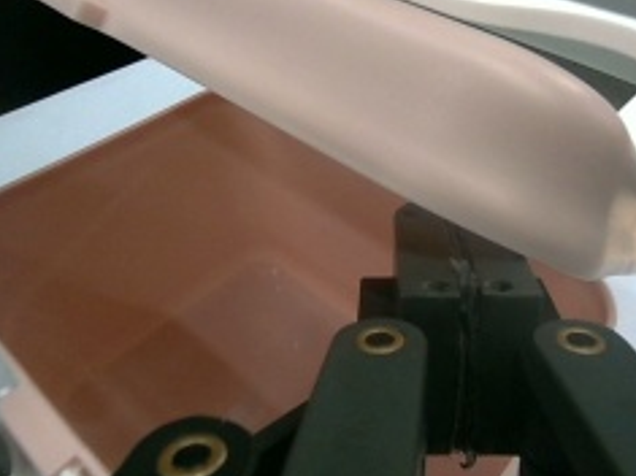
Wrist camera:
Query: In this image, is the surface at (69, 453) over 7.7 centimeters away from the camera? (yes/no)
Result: Yes
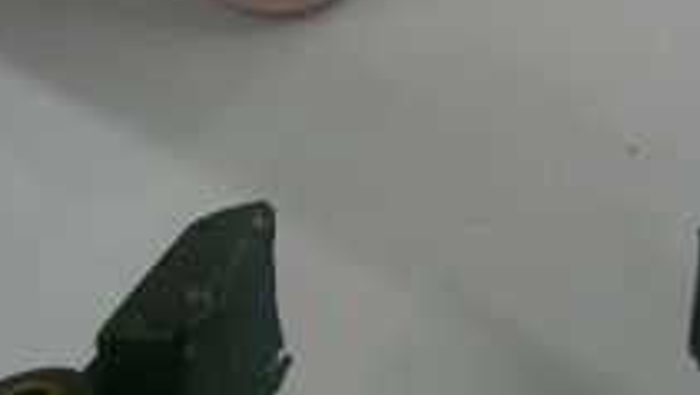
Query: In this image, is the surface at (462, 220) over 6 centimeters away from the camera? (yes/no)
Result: Yes
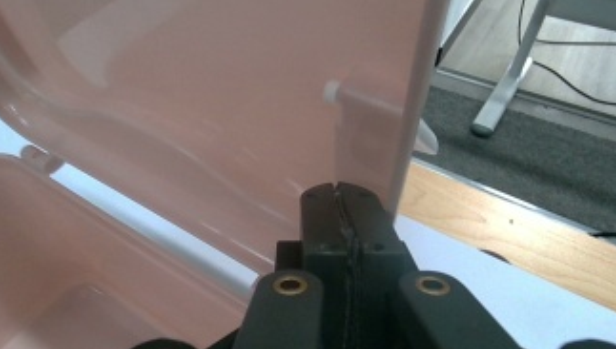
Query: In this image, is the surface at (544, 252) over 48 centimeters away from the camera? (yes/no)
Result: No
